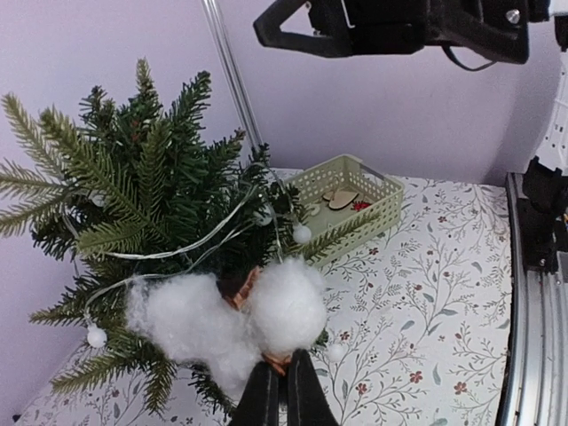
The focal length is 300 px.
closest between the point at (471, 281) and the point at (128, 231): point at (128, 231)
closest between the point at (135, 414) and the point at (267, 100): point at (135, 414)
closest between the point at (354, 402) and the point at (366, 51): point at (366, 51)
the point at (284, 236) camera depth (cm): 23.7
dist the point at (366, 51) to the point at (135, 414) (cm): 54.7
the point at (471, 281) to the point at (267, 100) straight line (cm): 69.9
